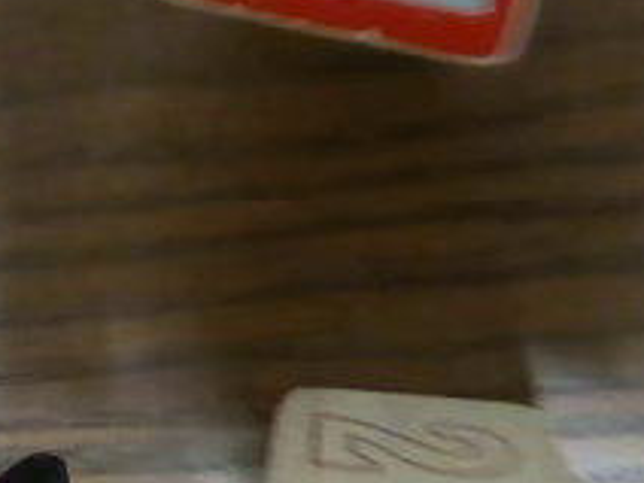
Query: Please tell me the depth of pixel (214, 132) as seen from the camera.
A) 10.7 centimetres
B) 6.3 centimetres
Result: A)
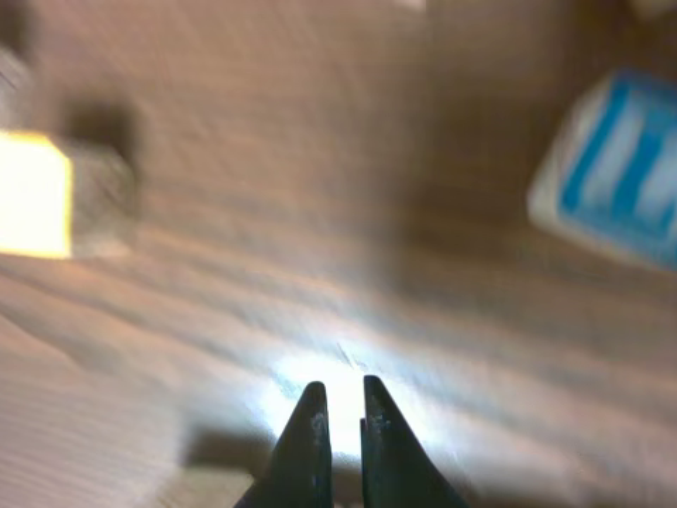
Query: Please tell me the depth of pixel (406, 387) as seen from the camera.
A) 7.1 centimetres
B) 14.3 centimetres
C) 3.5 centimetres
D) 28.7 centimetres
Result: B)
